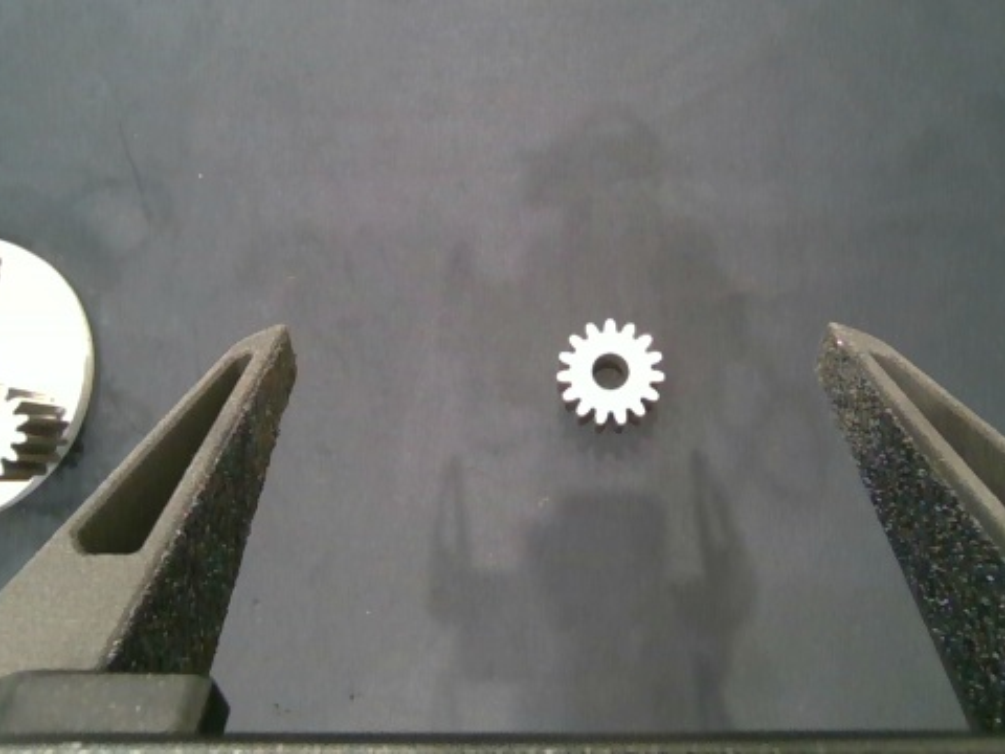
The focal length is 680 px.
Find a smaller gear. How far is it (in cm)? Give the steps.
Location: (612, 375)
Edge pixels: (570, 337), (648, 405)
Apparent size = sqrt((648 - 570)^2 + (405 - 337)^2) = 103 px
True size ≈ 4.1 cm
Depth = focal length * true size / apparent size = 680 * 4.1 / 103 = 27.1 cm
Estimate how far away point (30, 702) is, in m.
0.061
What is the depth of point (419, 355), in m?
0.304
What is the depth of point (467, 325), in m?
0.304
